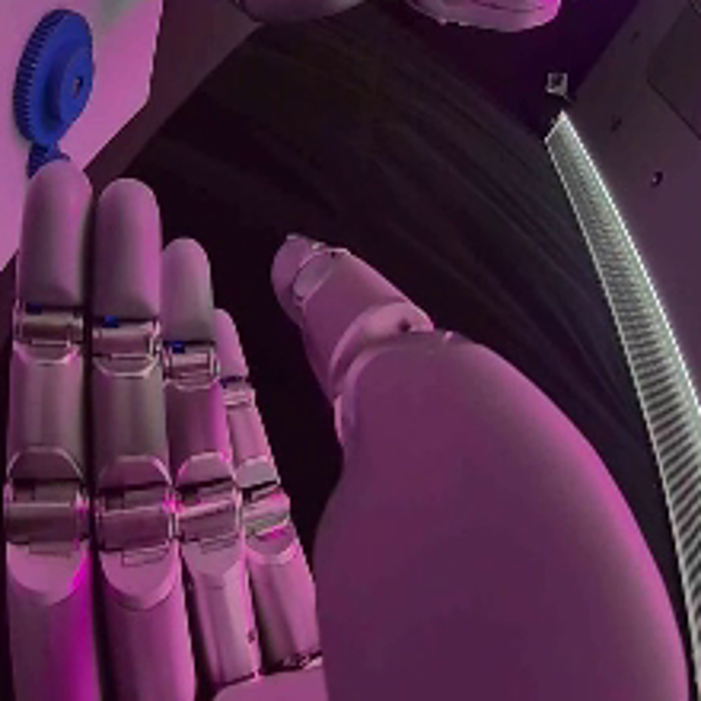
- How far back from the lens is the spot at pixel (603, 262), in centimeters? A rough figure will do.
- 179cm, roughly.
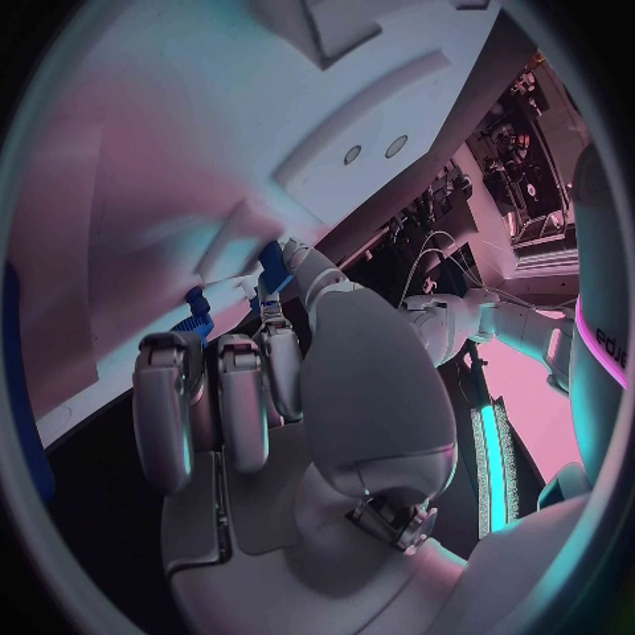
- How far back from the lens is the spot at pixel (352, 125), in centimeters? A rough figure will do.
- 7cm, roughly.
